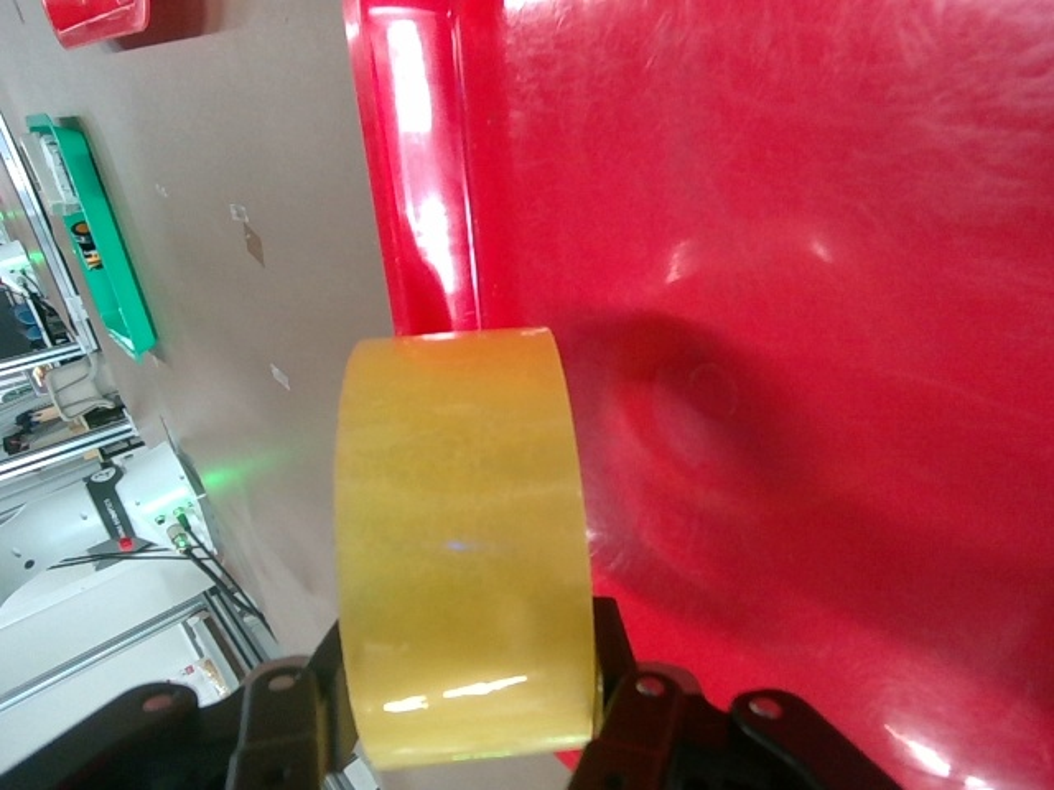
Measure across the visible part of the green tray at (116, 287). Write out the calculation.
Real size: about 32.1 cm
Opposite edges: (52, 119), (141, 360)
Apparent size = sqrt((141 - 52)^2 + (360 - 119)^2) = 257 px
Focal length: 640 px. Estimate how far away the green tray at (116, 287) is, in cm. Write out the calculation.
Distance = focal length * real size / apparent size = 640 * 32.1 / 257 = 79.9 cm
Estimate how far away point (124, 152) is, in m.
0.647
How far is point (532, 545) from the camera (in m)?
0.124
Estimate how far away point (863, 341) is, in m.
0.145
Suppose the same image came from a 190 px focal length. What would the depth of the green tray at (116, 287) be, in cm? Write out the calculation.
Distance = focal length * real size / apparent size = 190 * 32.1 / 257 = 23.7 cm
